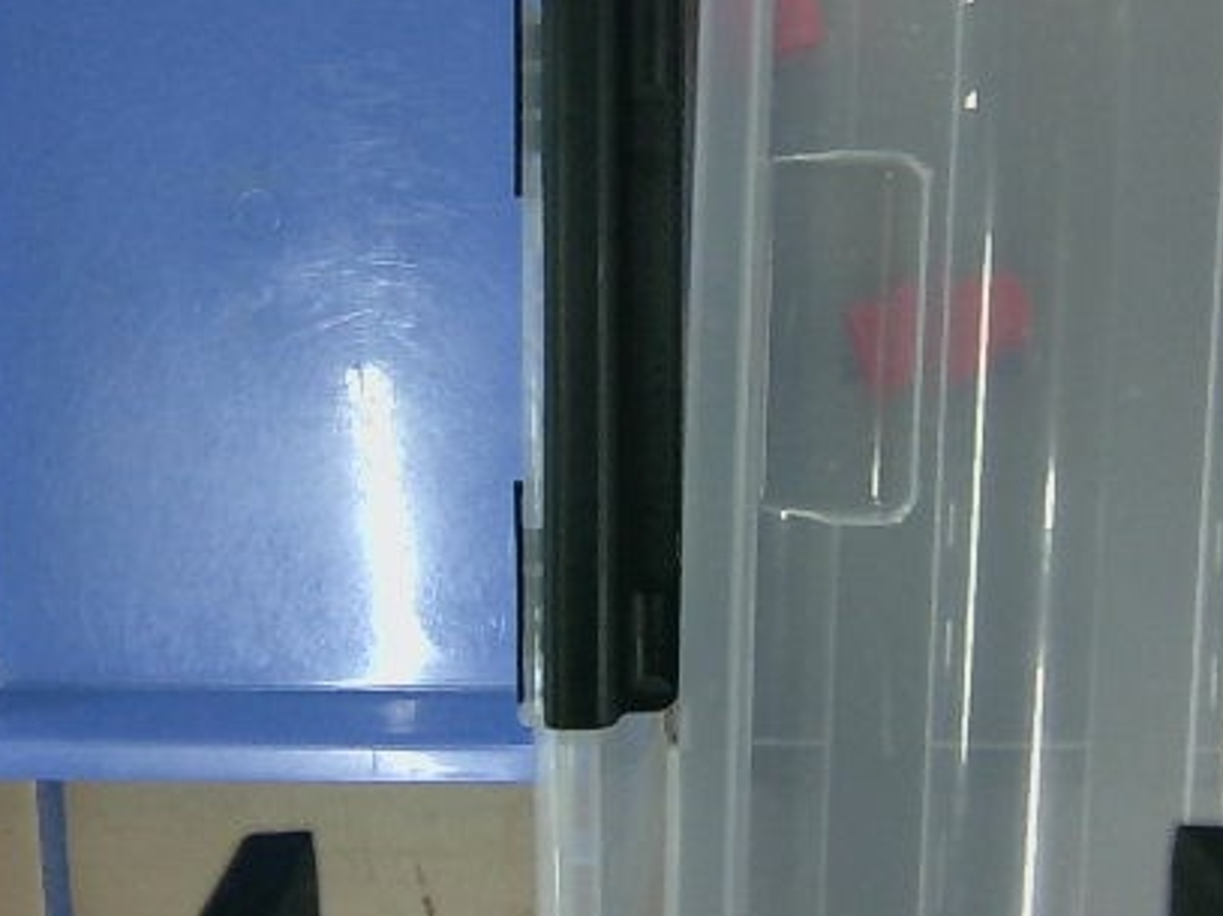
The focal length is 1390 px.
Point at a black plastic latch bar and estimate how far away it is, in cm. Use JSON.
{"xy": [614, 109], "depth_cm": 31.4}
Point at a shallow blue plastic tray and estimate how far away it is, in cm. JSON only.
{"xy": [172, 43], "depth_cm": 48.4}
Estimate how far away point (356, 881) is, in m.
0.505
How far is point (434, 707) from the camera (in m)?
0.496
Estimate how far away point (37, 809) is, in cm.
50.6
